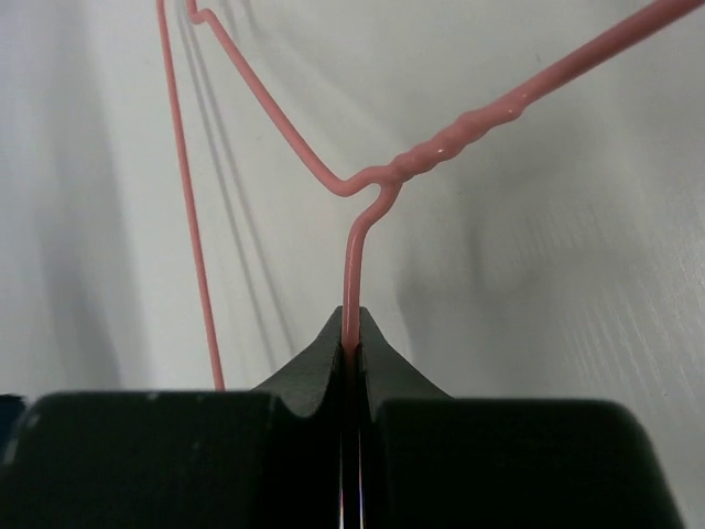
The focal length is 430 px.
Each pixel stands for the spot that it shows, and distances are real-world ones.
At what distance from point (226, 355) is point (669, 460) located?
19.6 cm

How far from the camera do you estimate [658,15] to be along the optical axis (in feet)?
0.400

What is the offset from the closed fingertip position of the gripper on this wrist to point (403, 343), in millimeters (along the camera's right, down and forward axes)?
(20, 14, 24)

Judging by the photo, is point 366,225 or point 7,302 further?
point 7,302

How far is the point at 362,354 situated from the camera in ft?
0.335

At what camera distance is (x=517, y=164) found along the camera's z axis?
0.146 meters

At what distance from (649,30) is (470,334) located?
10.8 centimetres

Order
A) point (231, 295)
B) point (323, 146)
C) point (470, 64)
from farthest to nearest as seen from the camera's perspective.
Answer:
1. point (231, 295)
2. point (323, 146)
3. point (470, 64)

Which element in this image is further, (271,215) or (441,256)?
(271,215)

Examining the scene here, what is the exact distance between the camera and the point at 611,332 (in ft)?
0.437

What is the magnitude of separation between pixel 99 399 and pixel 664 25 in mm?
160

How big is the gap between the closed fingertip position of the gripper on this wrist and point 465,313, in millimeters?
42

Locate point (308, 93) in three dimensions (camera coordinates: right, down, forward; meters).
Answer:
(-0.022, -0.079, 0.194)

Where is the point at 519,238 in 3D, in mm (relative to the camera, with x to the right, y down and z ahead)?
(55, -10, 147)

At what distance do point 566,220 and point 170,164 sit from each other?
21.7cm

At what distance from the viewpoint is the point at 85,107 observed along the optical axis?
1.007 ft

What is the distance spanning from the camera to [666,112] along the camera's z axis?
0.404ft

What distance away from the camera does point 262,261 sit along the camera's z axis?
0.215 metres

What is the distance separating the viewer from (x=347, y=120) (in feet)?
0.601

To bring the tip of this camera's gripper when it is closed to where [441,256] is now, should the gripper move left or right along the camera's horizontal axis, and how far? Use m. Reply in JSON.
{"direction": "right", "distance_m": 0.033}

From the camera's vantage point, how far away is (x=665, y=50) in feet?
0.402

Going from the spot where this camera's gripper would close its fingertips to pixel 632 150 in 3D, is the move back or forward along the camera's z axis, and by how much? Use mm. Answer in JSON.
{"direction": "back", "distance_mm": 21}

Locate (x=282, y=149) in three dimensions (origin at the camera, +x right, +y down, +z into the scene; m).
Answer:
(-0.036, -0.056, 0.204)

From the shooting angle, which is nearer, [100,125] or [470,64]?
[470,64]

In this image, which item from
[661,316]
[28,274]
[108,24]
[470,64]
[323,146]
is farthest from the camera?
[28,274]

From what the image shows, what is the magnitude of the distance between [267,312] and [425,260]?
0.294 feet

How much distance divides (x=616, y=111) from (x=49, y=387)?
44.1 centimetres
